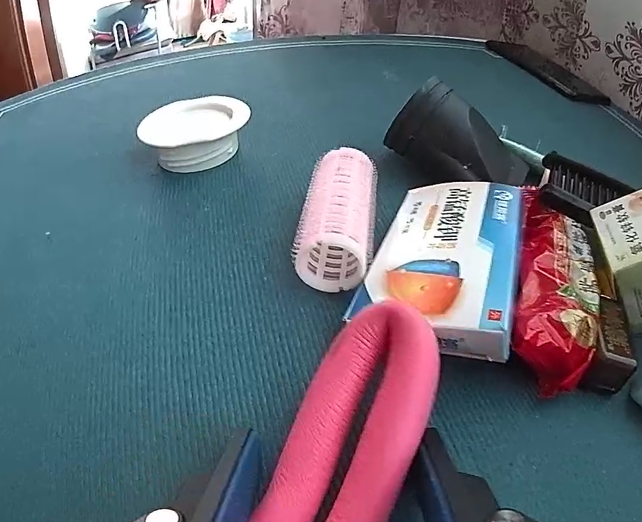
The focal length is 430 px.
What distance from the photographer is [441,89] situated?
8.32 inches

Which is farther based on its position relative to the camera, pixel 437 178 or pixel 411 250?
pixel 437 178

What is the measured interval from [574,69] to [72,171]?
1.863 ft

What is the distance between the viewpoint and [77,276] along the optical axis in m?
0.175

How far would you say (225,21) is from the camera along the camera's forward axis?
3290 mm

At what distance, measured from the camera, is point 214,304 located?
0.164 meters

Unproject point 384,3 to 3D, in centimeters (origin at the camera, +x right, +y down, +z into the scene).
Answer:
(7.7, -34.4, 48.8)

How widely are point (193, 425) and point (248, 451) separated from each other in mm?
32

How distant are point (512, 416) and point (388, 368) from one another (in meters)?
0.054

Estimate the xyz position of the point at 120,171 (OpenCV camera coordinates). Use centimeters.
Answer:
(-12.2, -5.8, 23.9)

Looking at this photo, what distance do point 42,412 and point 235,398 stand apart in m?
0.075

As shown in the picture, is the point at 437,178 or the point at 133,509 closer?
the point at 133,509

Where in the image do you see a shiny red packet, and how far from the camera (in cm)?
(553, 312), 13.3 cm

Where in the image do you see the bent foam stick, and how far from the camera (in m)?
[330, 451], 0.106 m

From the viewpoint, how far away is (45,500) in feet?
0.333

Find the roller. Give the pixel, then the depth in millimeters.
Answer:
(337,221), 161 millimeters

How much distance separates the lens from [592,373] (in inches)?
5.10

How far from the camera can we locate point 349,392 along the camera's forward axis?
0.116 meters

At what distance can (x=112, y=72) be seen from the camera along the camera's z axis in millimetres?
387

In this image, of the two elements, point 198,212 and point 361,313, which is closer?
point 361,313
